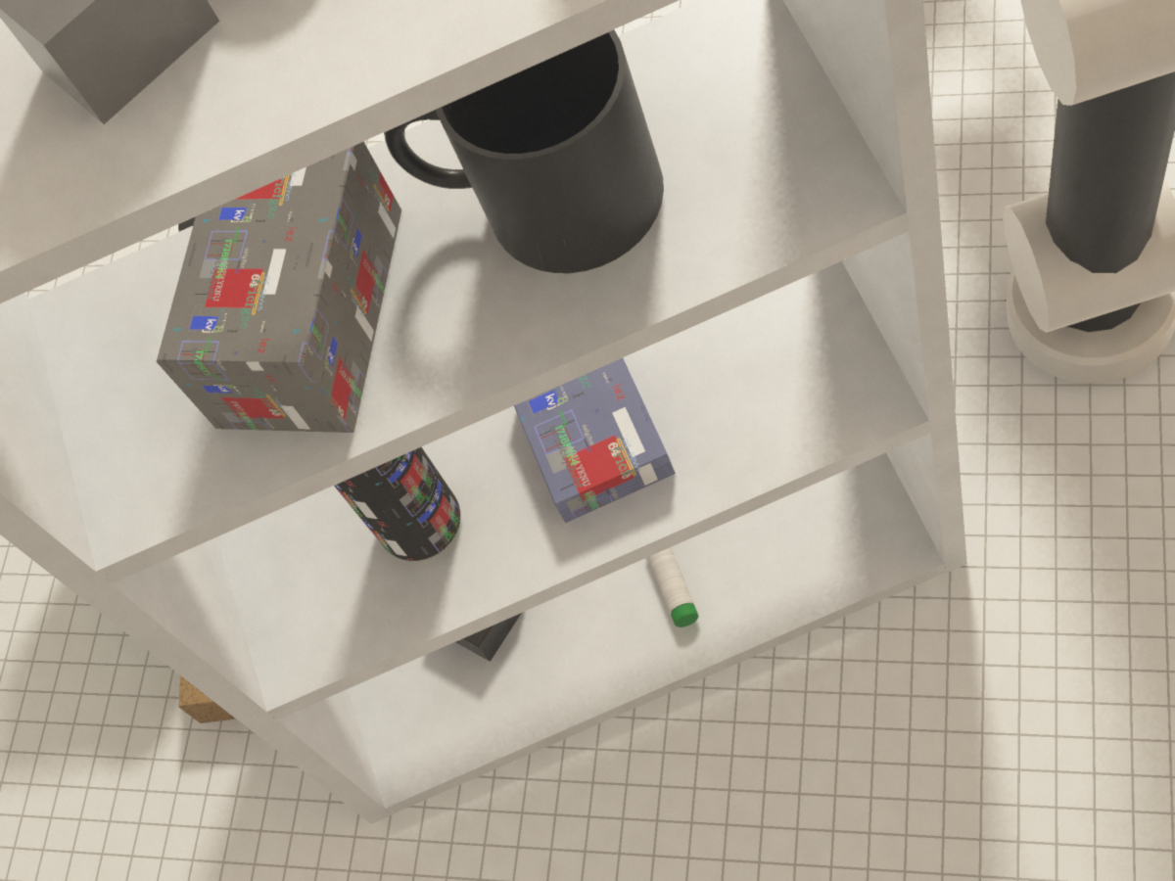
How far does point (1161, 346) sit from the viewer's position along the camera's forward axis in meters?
1.269

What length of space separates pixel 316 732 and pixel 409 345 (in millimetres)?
368

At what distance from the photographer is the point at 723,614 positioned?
49.21 inches

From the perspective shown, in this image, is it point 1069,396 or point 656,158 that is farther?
point 1069,396

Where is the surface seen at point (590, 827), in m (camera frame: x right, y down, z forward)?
(0.002, 0.267, 1.219)

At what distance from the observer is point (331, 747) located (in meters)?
1.165

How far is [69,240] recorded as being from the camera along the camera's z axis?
2.170 feet

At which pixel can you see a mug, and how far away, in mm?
(562, 184), 807 mm

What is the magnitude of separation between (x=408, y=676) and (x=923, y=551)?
379 mm

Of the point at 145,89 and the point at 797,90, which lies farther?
the point at 797,90

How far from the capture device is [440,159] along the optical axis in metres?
0.922

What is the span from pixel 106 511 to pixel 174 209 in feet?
0.819

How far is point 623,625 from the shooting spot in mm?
1262

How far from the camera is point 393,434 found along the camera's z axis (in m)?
0.854

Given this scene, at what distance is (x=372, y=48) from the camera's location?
26.41 inches

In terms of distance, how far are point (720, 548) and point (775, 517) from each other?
1.79 inches

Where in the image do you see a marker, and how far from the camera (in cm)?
(674,588), 124.7 cm

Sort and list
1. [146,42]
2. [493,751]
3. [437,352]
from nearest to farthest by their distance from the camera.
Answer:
1. [146,42]
2. [437,352]
3. [493,751]

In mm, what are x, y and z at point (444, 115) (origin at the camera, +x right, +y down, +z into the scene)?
(-66, -149, 809)
